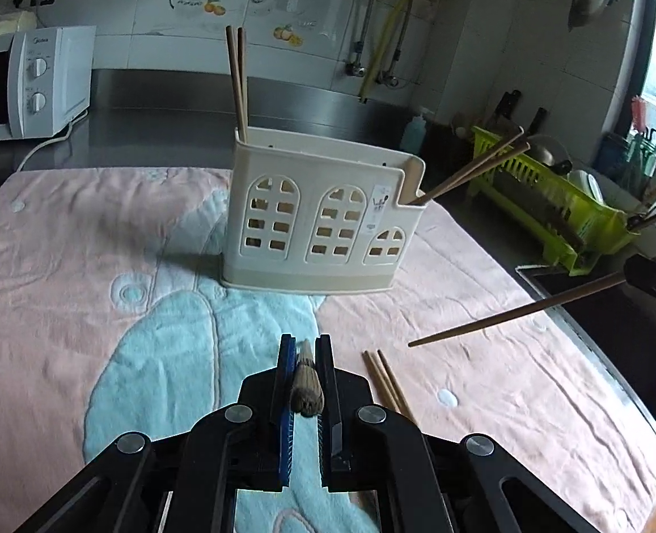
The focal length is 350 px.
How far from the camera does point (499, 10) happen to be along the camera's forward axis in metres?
0.880

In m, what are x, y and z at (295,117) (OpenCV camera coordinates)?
(-0.101, -0.484, 1.065)

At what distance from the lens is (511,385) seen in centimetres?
31.5

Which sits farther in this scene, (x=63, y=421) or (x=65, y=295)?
(x=65, y=295)

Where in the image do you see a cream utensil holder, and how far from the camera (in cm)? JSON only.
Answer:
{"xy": [322, 219], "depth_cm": 30.7}

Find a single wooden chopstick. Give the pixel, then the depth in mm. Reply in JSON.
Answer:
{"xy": [308, 389], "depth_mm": 86}

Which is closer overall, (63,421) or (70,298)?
(63,421)

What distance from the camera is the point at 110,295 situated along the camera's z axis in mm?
273

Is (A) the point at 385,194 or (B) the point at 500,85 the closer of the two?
(A) the point at 385,194

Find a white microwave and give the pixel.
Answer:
(4,85)

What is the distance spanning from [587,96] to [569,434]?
99.6 centimetres

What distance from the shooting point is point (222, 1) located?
2.499 feet

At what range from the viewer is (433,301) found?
39.7 centimetres

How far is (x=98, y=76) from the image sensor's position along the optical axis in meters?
0.739

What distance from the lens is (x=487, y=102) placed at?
1.108 meters

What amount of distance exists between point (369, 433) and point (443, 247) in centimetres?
48.6

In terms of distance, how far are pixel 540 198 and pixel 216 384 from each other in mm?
733

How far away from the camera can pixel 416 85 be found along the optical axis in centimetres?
113.1

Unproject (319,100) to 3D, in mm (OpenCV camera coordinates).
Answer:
(-23, -542, 1057)

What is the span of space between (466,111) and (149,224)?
1.148 m
